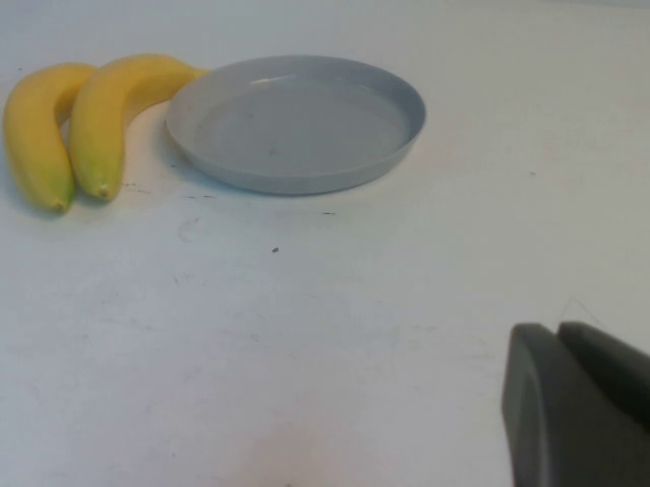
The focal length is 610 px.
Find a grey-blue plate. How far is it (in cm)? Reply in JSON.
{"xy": [285, 124], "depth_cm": 46.4}
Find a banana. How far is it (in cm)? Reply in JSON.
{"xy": [39, 103], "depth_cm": 41.6}
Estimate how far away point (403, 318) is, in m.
0.321
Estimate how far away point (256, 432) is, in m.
0.268
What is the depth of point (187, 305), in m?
0.327
